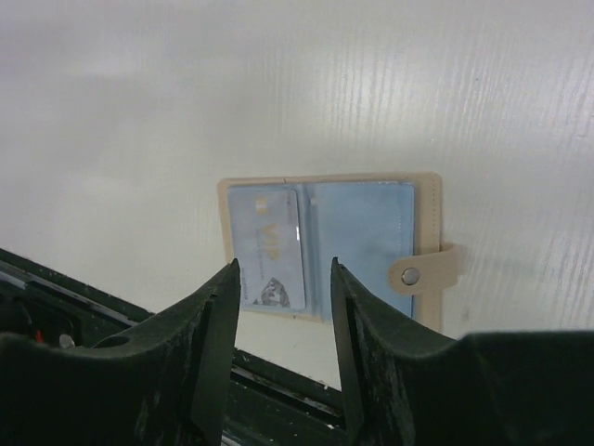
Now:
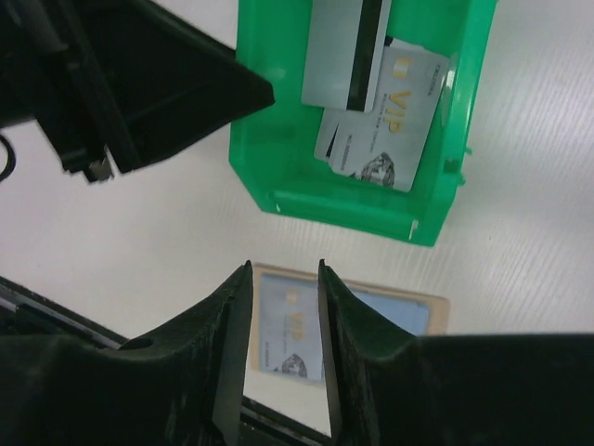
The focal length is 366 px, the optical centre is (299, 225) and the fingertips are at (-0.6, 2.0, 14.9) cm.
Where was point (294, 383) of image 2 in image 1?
[278, 319]
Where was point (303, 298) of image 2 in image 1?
[274, 206]
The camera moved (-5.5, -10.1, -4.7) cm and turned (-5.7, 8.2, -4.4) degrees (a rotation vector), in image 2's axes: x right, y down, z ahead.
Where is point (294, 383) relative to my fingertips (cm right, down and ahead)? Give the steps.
Same point in image 1: (278, 319)
Lens distortion: small
With the camera's turn undone = (278, 319) rotated by (5.7, -8.2, 4.4) degrees = (220, 279)
Disparity in y = 279 - 383 = -104 px
Pixels from centre = 279 - 225 = 54 px
Depth = (focal length · move down - pixels from centre · move ahead) / disparity = (366 · (-10.1) - 54 · (-4.7)) / (-104) = (-3696.6 - (-253.8)) / (-104) = -3442.8 / (-104) = 33.1 cm
Right of the camera ≈ -0.4 cm
Down from the camera ≈ 14.5 cm
From the fingertips = (right, down, depth) - fingertips = (-0.4, 14.5, 33.1) - (-0.6, 2.0, 14.9) = (0.2, 12.5, 18.2) cm
Between the fingers? no
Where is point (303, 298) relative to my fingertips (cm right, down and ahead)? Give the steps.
Same point in image 1: (274, 206)
Lens distortion: small
With the camera's turn undone = (274, 206) rotated by (5.7, -8.2, 4.4) degrees = (223, 164)
Disparity in y = 164 - 298 = -134 px
Pixels from centre = 164 - 225 = -61 px
Depth = (focal length · move down - pixels from centre · move ahead) / disparity = (366 · (-10.1) - (-61) · (-4.7)) / (-134) = (-3696.6 - 286.7) / (-134) = -3983.3 / (-134) = 29.7 cm
Right of the camera = (x - centre x) · depth / focal length = (303 - 299) · 29.7 / 366 = 0.3 cm
Down from the camera = (y - centre y) · depth / focal length = (298 - 225) · 29.7 / 366 = 5.9 cm
From the fingertips = (right, down, depth) - fingertips = (0.3, 5.9, 29.7) - (-0.6, 2.0, 14.9) = (0.9, 3.9, 14.8) cm
Between the fingers? no
